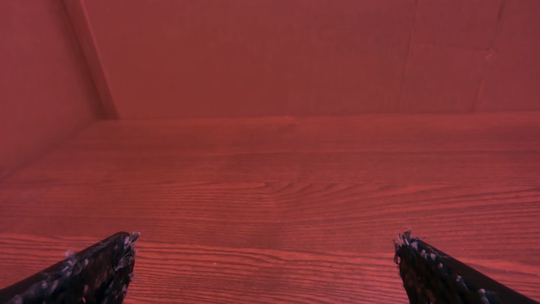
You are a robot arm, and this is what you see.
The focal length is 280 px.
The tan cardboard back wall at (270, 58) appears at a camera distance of 570mm.
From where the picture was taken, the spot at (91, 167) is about 492mm away.
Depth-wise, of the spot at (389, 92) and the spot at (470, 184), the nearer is the spot at (470, 184).
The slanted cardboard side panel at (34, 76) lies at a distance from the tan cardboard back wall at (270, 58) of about 478mm.
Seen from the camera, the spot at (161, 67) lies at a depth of 613mm.
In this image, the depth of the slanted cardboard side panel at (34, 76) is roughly 548mm.
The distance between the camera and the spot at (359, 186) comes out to 382mm.
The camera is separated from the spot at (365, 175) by 401mm.
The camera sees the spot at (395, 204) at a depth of 344mm.
